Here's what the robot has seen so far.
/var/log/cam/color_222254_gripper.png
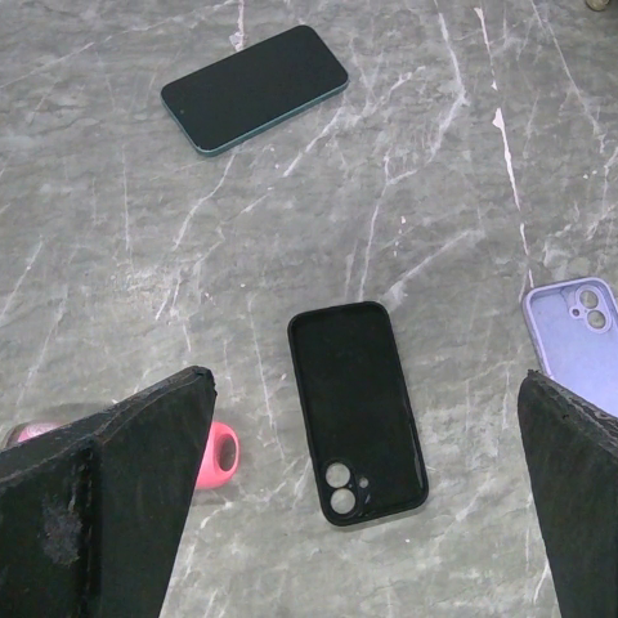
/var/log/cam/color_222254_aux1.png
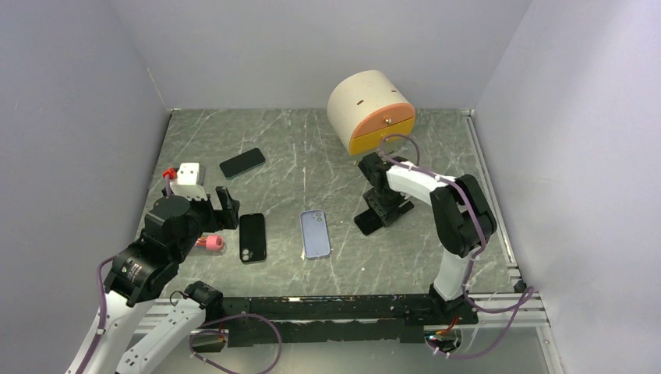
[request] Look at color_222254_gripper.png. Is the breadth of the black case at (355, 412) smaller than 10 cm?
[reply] Yep
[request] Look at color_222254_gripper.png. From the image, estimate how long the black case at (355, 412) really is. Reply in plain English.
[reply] The object referred to as the black case at (355, 412) is roughly 15.4 cm long.
